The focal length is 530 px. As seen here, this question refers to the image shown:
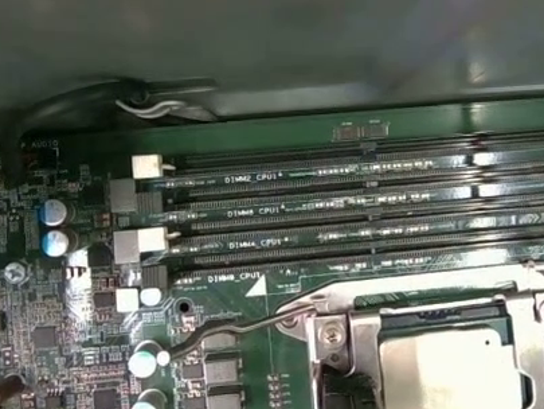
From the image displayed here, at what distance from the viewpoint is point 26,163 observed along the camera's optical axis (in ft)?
0.538

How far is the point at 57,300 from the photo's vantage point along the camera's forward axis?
170mm

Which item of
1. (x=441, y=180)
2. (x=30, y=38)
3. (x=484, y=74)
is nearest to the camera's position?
(x=30, y=38)

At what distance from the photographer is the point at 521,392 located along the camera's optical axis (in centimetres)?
16.2

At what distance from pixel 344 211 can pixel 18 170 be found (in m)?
0.099

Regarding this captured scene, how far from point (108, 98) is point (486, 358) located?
13.1 cm

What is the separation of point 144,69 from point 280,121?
54 mm

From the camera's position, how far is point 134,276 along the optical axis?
0.553ft

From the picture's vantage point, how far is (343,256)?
0.167m

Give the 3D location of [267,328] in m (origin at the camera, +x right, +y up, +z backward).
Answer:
(-0.001, -0.039, -0.169)

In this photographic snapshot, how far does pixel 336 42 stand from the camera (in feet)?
0.357

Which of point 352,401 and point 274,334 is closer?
point 352,401

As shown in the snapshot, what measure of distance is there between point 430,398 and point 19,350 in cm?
12.7

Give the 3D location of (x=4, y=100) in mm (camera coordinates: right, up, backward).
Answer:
(-66, 26, -134)

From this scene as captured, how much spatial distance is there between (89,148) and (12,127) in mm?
26

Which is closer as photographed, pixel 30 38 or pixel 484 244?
pixel 30 38

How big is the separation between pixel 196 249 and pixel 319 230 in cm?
3.8

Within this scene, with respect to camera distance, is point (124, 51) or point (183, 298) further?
point (183, 298)

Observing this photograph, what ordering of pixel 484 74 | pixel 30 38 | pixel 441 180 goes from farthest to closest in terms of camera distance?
1. pixel 441 180
2. pixel 484 74
3. pixel 30 38

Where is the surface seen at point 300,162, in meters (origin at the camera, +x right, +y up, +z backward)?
(0.009, 0.013, -0.166)

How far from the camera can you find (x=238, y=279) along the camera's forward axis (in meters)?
0.168

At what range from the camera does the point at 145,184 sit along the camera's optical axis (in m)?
0.163

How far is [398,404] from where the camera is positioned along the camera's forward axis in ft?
0.528
